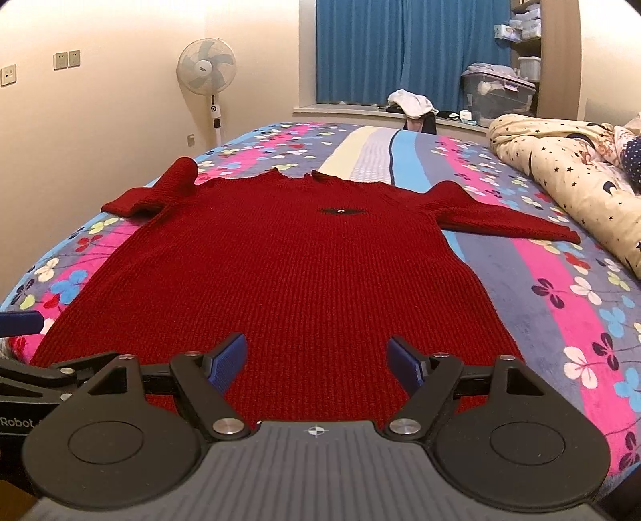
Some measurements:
Prompt: Work out how far pixel column 467, row 314 is from the camera's viewpoint.
A: 55 cm
B: 29 cm
Response: B: 29 cm

Prompt: distance from camera to pixel column 434, row 26?
A: 188 cm
B: 371 cm
C: 731 cm
Response: A: 188 cm

Prompt: How far is pixel column 121, row 291 from me, looking through this camera?
A: 17 cm
B: 31 cm
Response: B: 31 cm

Prompt: Depth order question: does pixel column 212, row 279 come after pixel column 82, row 157 going away from the camera?
A: Yes
B: No
Response: B: No

Prompt: Would pixel column 156, row 41 be farther from the viewpoint than pixel column 313, row 410?
A: No
B: Yes
Response: B: Yes

Prompt: How long would a straight line from pixel column 82, row 157 to pixel column 121, row 291 be?
A: 140 cm
B: 201 cm
Response: A: 140 cm

